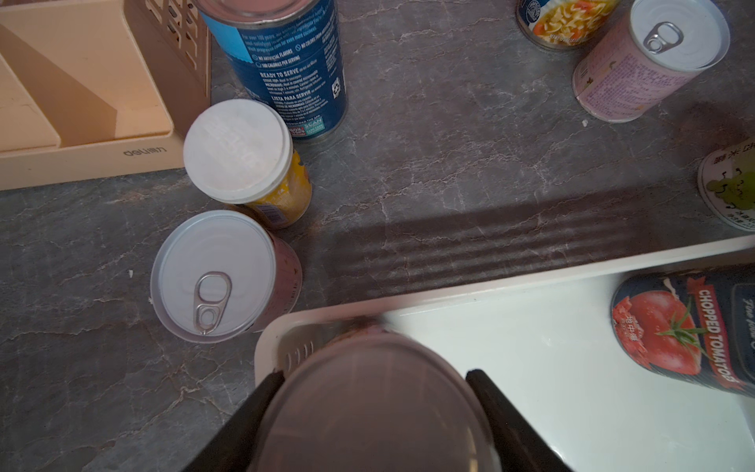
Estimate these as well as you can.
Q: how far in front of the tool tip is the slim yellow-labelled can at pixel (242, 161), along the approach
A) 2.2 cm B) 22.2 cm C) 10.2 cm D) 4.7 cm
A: C) 10.2 cm
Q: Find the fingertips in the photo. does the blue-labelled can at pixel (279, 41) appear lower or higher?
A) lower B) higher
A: B) higher
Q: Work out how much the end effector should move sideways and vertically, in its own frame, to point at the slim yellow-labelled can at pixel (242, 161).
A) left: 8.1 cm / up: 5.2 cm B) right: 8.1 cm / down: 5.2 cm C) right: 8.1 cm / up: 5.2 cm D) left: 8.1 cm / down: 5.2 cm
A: A) left: 8.1 cm / up: 5.2 cm
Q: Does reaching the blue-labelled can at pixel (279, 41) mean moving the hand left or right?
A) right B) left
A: B) left
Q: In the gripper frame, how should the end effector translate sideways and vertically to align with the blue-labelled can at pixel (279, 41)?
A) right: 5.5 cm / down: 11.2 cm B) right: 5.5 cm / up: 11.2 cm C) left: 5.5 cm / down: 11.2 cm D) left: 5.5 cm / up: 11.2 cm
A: D) left: 5.5 cm / up: 11.2 cm
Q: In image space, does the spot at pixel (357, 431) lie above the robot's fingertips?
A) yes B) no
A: B) no
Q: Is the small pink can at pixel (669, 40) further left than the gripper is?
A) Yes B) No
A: B) No
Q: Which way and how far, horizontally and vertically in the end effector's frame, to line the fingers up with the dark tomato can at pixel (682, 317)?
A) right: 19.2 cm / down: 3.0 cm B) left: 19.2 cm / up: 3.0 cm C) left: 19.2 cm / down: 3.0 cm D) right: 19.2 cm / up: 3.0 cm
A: A) right: 19.2 cm / down: 3.0 cm
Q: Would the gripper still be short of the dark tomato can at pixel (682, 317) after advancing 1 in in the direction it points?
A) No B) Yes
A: B) Yes
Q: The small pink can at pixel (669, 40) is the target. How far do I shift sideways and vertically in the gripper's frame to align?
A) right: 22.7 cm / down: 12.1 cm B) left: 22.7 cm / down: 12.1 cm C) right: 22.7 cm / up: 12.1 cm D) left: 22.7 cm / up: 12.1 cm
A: C) right: 22.7 cm / up: 12.1 cm
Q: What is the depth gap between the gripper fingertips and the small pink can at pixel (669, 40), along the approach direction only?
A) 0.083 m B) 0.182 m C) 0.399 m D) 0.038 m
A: B) 0.182 m
